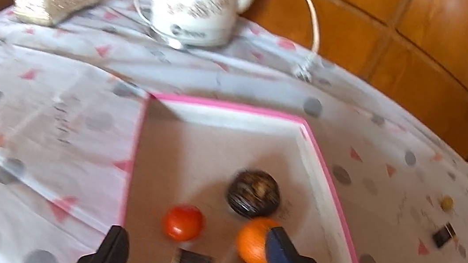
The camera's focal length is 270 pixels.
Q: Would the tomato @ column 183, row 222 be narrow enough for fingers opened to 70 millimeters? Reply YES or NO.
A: YES
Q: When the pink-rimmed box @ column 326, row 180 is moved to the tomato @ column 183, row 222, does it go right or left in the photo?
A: left
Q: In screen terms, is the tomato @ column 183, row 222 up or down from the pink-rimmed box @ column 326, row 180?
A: down
